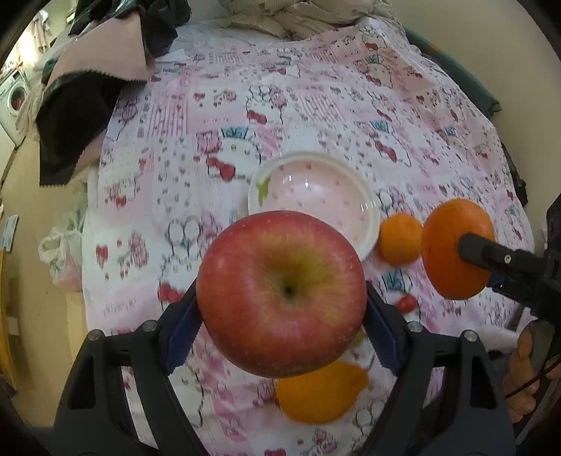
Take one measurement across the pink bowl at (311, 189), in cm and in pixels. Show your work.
Actual span ≈ 20.4 cm
Edges: (257, 171), (380, 222)
Span in the image = √((380 − 257)² + (222 − 171)²) = 133 px
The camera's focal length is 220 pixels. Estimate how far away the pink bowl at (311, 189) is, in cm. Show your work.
Depth = focal length × actual span ÷ span in the image = 220 × 20.4 ÷ 133 = 33.7 cm
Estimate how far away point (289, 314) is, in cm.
7.5
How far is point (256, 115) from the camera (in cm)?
39.9
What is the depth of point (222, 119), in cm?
38.0
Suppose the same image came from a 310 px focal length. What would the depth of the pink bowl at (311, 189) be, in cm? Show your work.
Depth = focal length × actual span ÷ span in the image = 310 × 20.4 ÷ 133 = 47.5 cm
